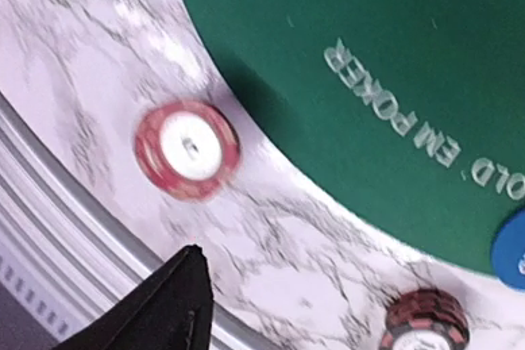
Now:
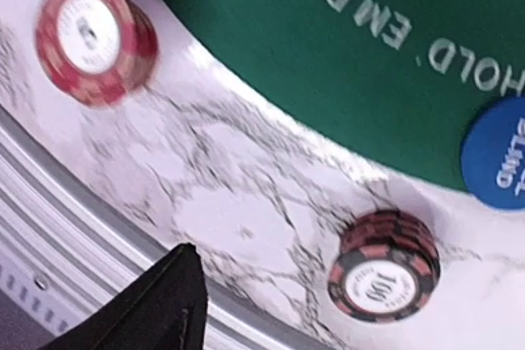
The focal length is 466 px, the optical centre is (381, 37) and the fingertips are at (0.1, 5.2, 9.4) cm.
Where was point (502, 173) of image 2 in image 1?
[524, 263]
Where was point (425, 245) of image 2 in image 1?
[459, 318]
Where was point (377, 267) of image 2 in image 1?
[421, 336]
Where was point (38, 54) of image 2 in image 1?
[135, 154]
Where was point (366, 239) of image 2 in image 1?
[413, 314]
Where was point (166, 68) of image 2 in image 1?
[247, 168]
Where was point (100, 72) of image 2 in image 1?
[201, 179]
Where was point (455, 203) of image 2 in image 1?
[484, 284]
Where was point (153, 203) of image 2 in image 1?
[222, 275]
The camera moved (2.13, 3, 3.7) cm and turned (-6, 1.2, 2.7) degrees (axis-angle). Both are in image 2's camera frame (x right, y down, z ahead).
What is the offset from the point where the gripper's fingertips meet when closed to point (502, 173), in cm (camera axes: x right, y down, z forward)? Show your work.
Same point in image 1: (524, 263)
Lens distortion: too large to triangulate
Estimated depth: about 16.9 cm
Right of the camera: about 4.6 cm
Down from the camera: about 5.2 cm
From the fingertips = (right, down, depth) - fingertips = (4.6, 5.2, 16.9) - (0.1, 5.2, 9.4) = (4.5, 0.0, 7.5) cm
Between the fingers? no
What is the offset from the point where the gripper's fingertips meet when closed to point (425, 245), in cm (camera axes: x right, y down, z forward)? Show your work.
Same point in image 1: (459, 318)
Lens distortion: too large to triangulate
Estimated depth: about 16.4 cm
Right of the camera: about 1.7 cm
Down from the camera: about 7.8 cm
From the fingertips = (right, down, depth) - fingertips = (1.7, 7.8, 16.4) - (0.1, 5.2, 9.4) = (1.6, 2.6, 7.0) cm
Between the fingers? no
